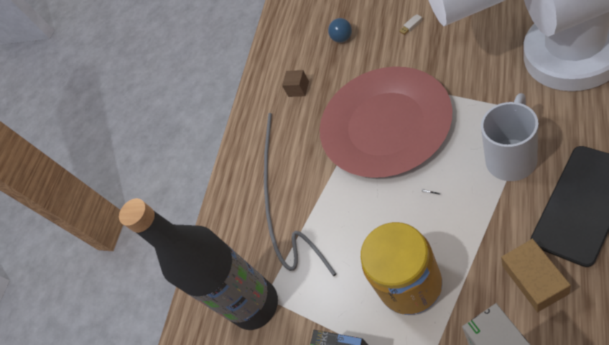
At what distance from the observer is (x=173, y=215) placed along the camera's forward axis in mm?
2090

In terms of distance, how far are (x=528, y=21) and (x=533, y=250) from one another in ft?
1.334

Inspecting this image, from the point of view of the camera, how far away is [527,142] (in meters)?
0.683

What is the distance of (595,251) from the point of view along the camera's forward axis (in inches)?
26.22

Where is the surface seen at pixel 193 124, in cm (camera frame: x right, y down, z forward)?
(-46.4, -20.0, 230.2)

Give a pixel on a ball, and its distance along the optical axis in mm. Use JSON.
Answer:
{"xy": [340, 30], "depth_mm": 963}

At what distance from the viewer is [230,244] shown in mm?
858

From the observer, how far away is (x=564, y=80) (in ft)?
2.543

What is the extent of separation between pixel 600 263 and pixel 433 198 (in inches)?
8.77

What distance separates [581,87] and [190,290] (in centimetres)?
60.0

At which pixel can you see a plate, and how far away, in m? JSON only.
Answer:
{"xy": [386, 121], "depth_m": 0.871}

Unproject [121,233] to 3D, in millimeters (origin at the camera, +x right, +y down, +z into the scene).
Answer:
(-708, 238, 2132)

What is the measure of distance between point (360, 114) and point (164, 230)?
1.399 ft

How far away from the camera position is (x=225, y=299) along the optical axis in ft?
2.210

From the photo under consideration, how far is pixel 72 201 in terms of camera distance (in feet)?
6.268

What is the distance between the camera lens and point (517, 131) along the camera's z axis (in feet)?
2.493

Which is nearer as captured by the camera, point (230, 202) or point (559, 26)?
point (559, 26)

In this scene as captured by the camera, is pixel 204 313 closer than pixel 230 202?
Yes
